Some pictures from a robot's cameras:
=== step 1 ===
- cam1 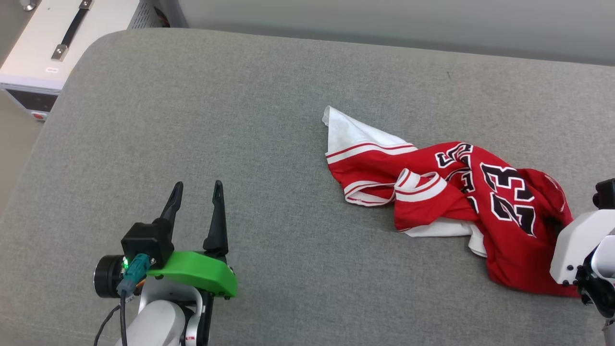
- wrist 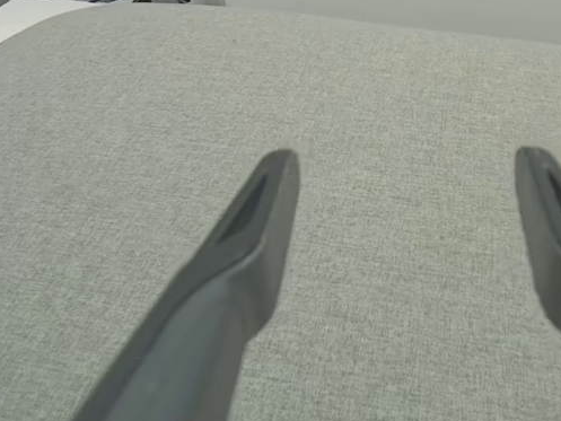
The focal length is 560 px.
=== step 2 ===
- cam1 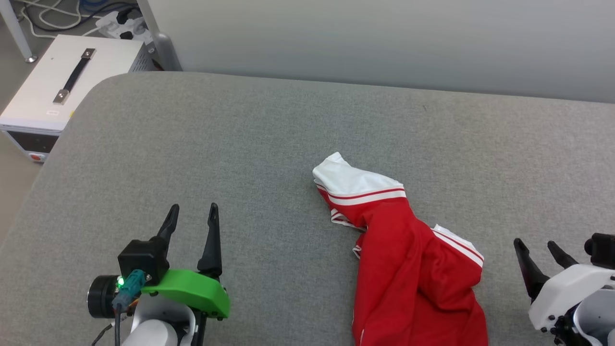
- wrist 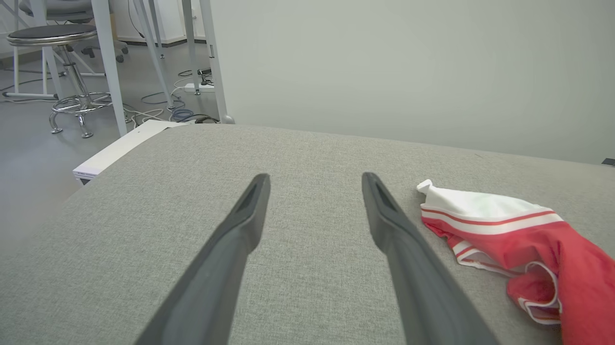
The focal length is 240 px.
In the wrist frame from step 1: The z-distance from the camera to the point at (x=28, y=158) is 31.8 cm.
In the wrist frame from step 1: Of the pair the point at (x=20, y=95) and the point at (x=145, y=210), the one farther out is the point at (x=20, y=95).
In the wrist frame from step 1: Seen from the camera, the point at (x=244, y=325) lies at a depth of 8.2 cm.
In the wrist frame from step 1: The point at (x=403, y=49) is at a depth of 37.9 cm.
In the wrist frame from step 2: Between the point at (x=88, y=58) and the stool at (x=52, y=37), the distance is 164.9 cm.
